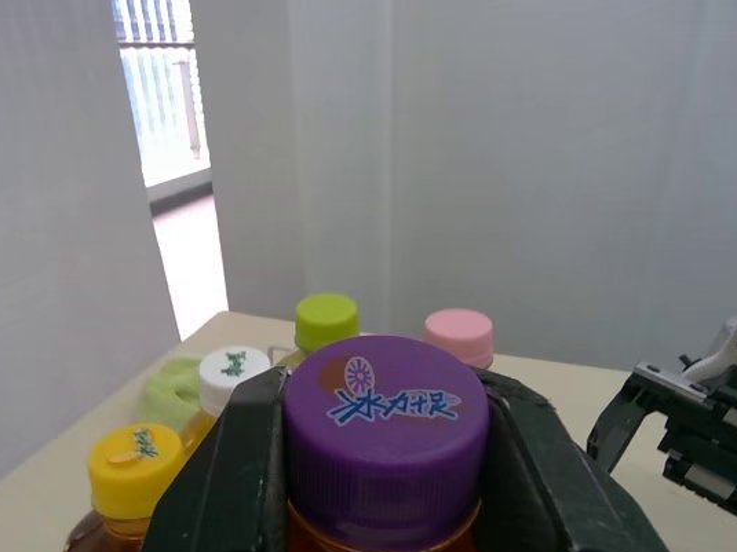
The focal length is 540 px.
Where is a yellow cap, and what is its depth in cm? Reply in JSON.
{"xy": [137, 460], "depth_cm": 17.6}
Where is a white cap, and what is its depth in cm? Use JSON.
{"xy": [234, 364], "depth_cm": 23.9}
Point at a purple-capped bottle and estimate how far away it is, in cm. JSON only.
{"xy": [385, 412], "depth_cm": 7.7}
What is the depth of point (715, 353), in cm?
24.3
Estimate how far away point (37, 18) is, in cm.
73.3
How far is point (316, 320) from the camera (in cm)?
27.2
